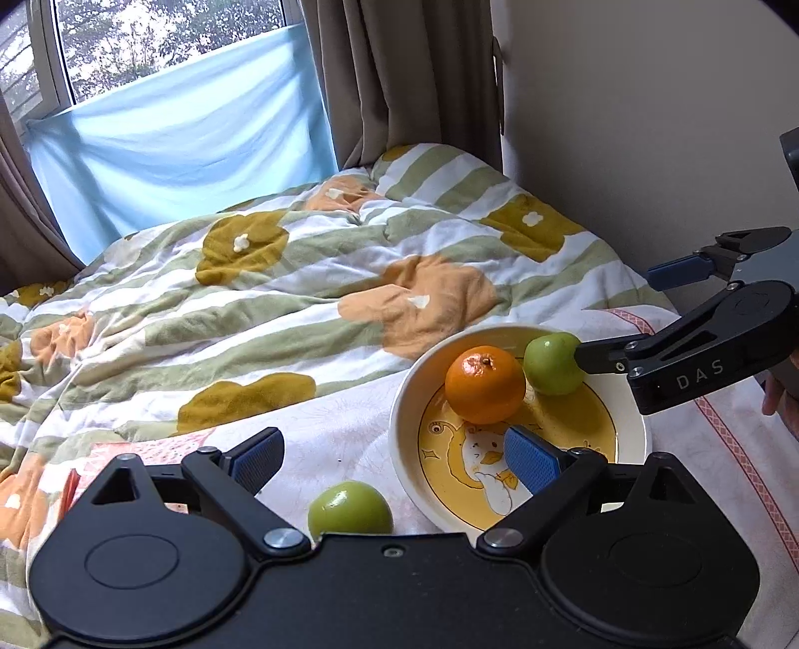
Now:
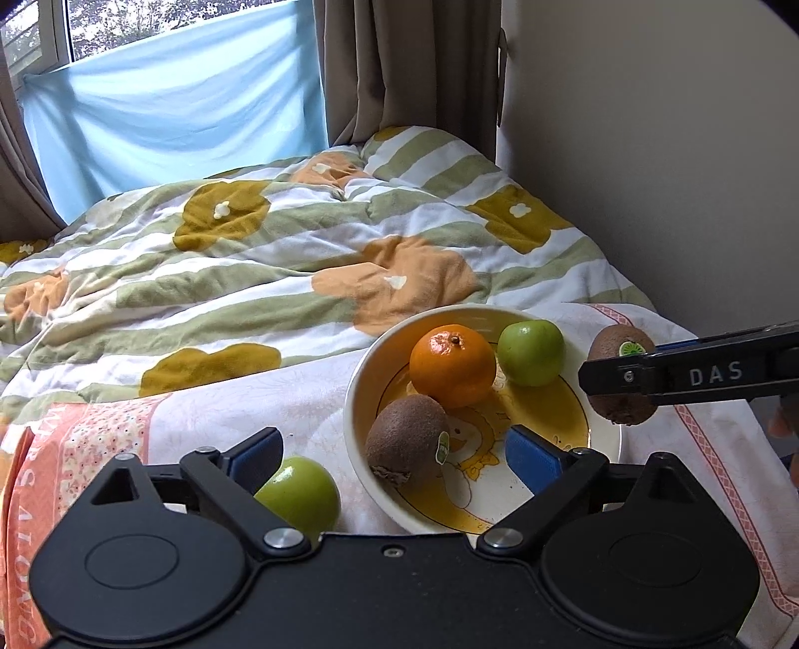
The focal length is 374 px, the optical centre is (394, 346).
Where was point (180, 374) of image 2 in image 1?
[216, 407]
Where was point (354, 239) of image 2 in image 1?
[374, 262]
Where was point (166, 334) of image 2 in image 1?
[198, 368]
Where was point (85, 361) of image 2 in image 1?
[118, 399]
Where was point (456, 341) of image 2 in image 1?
[487, 362]
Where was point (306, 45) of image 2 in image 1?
[305, 70]
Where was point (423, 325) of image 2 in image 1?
[455, 348]
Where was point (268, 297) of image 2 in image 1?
[297, 326]
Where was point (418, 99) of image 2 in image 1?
[421, 116]
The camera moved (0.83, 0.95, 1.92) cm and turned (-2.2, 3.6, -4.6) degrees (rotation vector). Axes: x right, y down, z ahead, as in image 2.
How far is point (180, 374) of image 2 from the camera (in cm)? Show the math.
Match in image 1: (216, 407)
Lens distortion: too large to triangulate
Depth ≈ 53.3 cm
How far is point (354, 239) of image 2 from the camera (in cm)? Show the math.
Match in image 1: (374, 262)
Lens distortion: small
Corrected for the turn = (374, 262) rotated by (2.2, -3.6, 4.6) degrees = (358, 244)
Shift in y = 244 - 239 = 5 px, too small to triangulate
Depth ≈ 72.1 cm
